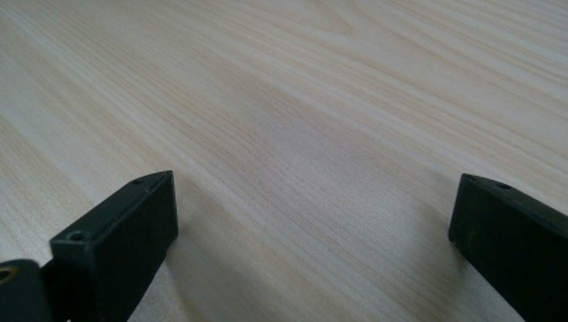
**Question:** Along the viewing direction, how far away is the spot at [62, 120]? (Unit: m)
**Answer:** Approximately 0.12 m.

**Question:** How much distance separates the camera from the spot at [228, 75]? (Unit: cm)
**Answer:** 13 cm from the camera.

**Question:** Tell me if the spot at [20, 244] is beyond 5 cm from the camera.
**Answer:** yes

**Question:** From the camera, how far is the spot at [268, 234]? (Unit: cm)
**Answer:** That's 10 cm.

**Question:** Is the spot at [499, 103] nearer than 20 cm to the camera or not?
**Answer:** yes

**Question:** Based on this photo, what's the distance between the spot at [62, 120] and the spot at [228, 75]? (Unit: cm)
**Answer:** That's roughly 7 cm.

